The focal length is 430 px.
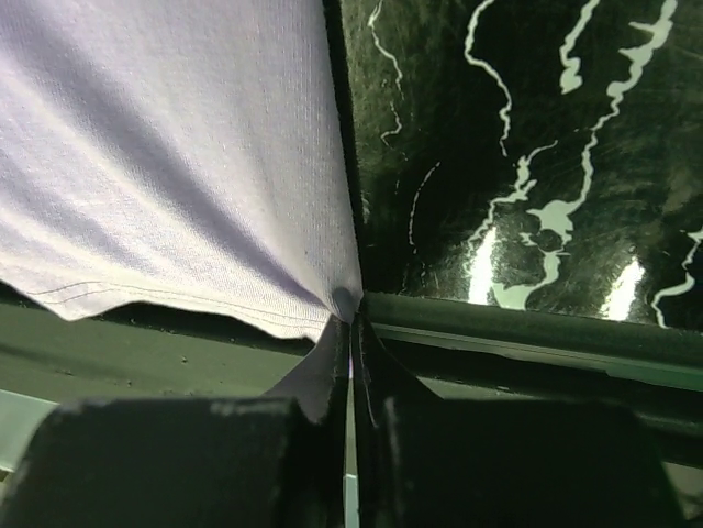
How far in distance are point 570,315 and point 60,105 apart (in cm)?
14.7

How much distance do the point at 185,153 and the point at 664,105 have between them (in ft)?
0.346

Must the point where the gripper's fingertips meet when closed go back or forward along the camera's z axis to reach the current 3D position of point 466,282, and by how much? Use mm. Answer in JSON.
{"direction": "back", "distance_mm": 30}

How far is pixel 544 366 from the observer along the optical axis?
146 mm

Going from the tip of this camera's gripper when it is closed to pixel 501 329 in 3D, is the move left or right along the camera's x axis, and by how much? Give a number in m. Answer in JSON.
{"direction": "right", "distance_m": 0.048}

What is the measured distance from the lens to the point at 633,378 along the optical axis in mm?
140

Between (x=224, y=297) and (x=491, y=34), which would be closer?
(x=491, y=34)

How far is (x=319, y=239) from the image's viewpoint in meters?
0.120

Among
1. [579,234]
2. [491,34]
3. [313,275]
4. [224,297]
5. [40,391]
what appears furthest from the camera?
[40,391]

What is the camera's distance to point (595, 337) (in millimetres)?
127

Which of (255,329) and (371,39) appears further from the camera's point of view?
(255,329)

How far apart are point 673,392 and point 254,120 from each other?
0.499 ft

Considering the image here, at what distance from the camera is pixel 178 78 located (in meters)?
0.096

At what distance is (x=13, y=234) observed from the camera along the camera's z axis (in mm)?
164

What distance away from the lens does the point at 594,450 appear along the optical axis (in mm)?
32

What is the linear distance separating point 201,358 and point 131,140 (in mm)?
109

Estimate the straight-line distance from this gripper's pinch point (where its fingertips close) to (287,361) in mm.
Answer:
40

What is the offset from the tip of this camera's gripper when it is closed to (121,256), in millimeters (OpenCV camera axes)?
(-84, -24, 7)

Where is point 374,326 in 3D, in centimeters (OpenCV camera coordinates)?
(0.6, 2.0, 14.9)

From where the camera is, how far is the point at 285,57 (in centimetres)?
8.5

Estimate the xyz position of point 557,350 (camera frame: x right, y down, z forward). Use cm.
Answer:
(6.5, 2.6, 13.8)

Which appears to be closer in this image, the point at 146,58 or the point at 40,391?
the point at 146,58

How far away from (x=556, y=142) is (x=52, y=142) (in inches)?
5.23

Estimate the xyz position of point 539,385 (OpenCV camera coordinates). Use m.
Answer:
(0.064, 0.041, 0.149)

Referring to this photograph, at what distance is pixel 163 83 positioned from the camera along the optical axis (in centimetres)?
9.8

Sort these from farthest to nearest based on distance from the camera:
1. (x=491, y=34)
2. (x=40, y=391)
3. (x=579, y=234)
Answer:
(x=40, y=391) > (x=579, y=234) > (x=491, y=34)

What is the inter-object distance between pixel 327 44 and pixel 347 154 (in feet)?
0.080
